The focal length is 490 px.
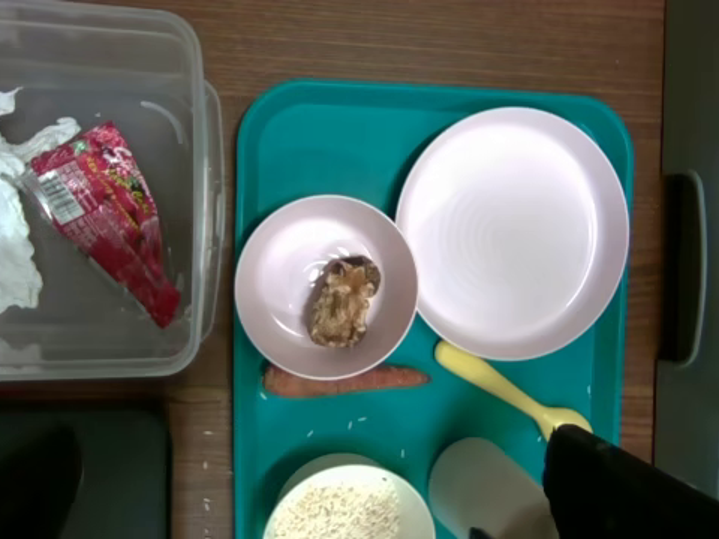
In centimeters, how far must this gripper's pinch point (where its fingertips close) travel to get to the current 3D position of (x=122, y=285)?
24.7

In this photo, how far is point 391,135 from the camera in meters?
0.367

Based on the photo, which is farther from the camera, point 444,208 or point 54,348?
point 444,208

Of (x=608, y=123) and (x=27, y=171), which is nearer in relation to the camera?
(x=27, y=171)

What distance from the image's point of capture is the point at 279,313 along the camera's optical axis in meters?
0.339

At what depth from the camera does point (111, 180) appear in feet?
0.998

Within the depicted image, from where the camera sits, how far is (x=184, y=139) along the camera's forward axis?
32.8 centimetres

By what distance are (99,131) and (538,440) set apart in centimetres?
40.0

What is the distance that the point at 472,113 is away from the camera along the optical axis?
38.0 cm

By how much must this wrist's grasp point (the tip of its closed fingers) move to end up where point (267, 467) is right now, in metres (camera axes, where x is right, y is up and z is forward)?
(-0.059, -0.114, 0.262)

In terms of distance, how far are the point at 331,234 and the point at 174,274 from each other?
0.374 ft

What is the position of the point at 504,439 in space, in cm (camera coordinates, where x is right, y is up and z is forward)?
(11.4, -13.6, 40.0)

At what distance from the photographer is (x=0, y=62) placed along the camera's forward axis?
0.951 ft

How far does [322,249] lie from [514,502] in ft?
0.663

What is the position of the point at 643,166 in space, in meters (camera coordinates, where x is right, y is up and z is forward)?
(0.231, 0.084, 0.418)

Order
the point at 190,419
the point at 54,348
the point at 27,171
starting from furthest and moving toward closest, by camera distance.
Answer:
the point at 190,419
the point at 54,348
the point at 27,171

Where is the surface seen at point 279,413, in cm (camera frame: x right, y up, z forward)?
(-6.0, -10.7, 35.7)

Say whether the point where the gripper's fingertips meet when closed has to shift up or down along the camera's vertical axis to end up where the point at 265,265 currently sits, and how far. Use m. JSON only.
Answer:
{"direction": "up", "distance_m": 0.036}

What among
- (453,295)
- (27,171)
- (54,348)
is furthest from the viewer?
(453,295)

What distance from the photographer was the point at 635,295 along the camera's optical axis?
42.3 centimetres

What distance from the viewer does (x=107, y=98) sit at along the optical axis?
12.36 inches

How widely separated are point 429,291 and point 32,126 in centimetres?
29.8

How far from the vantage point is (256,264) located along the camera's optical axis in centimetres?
31.9

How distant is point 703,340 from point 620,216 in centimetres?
11.2

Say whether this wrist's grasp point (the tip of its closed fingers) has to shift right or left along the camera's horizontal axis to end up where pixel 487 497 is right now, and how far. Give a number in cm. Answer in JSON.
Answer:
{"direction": "right", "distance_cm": 9.2}

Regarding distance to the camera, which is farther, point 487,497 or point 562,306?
point 562,306

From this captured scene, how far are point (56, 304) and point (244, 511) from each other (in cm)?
19.9
